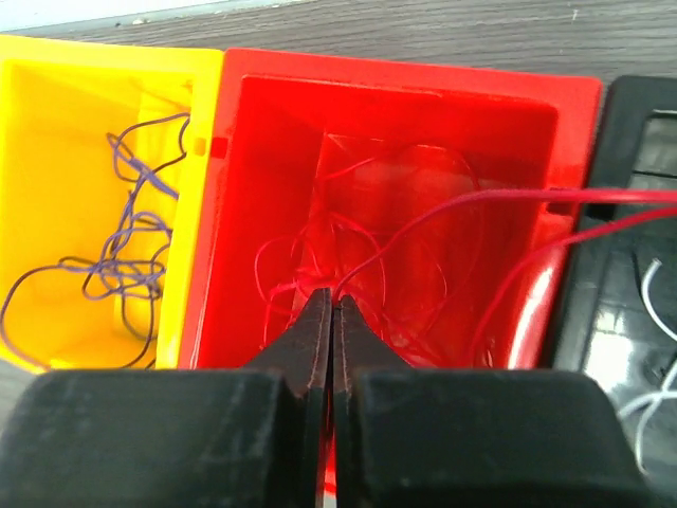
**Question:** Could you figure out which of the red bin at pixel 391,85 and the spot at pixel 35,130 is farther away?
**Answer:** spot at pixel 35,130

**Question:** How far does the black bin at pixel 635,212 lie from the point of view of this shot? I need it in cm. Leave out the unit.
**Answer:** 11.1

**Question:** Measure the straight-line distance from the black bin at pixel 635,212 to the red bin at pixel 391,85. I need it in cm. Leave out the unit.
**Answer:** 7.7

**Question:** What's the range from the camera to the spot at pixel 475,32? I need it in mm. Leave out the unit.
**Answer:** 191

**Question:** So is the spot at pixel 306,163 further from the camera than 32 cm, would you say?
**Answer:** No

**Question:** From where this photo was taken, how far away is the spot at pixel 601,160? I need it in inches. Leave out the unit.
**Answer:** 4.3

